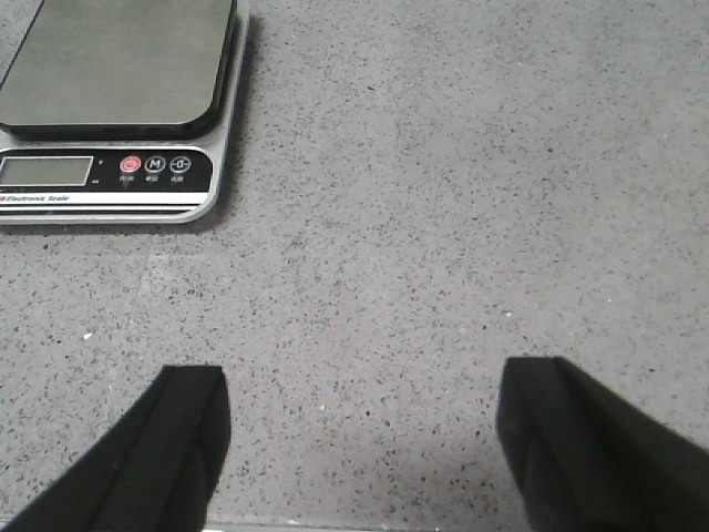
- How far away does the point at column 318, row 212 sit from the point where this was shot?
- Around 12.9in.
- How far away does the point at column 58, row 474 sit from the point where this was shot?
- Around 10.0in.
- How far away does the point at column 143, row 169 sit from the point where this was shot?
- Around 12.6in.
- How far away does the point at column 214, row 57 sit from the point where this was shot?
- Around 13.7in.
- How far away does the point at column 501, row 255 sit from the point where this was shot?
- Around 12.1in.
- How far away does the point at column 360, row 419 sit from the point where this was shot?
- Around 10.3in.
